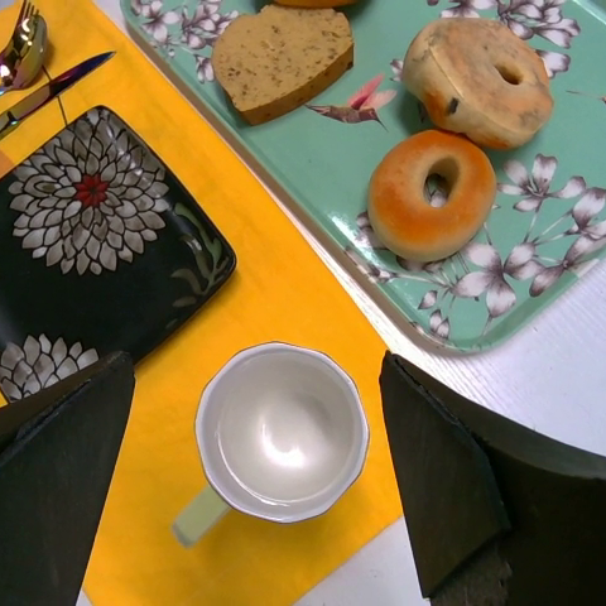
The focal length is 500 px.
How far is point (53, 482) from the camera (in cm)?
9.3
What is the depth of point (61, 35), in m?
0.446
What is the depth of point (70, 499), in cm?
10.1
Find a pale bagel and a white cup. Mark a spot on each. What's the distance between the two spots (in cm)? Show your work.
Pale bagel: pixel (476, 78), depth ≈ 32.7 cm
White cup: pixel (279, 431), depth ≈ 33.4 cm
Difference across the image ≈ 27.0 cm
Depth difference = 33.4 − 32.7 = 0.7 cm
Distance = √(difference across the image² + depth difference²) = √(27.0² + 0.7²) = 27.0 cm
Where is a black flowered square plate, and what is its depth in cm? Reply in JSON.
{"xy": [75, 253], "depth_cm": 38.6}
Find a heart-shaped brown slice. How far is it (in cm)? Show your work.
Location: (283, 53)
Edges: (222, 85), (347, 22)
Span in pixels = √((347 − 222)² + (85 − 22)²) = 140 px
True span ≈ 11.1 cm
Depth = focal length × true span ÷ span in pixels = 500 × 11.1 ÷ 140 = 39.6 cm
